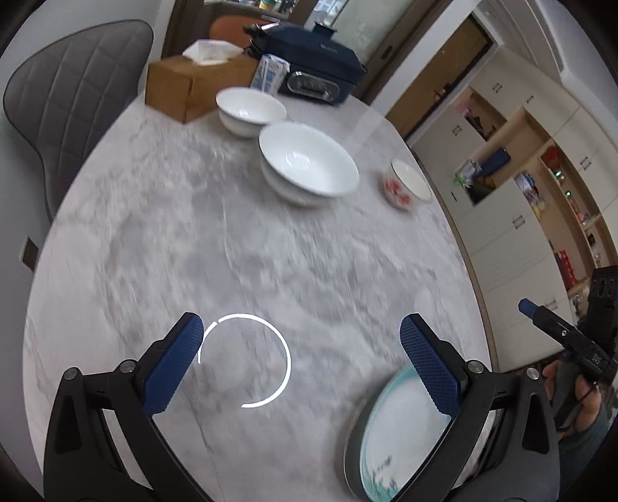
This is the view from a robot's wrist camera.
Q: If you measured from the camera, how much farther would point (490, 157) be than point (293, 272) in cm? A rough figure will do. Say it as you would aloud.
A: One hundred seventy-eight centimetres
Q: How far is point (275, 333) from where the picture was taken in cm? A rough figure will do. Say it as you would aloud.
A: Twenty-four centimetres
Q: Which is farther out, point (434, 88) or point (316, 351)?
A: Point (434, 88)
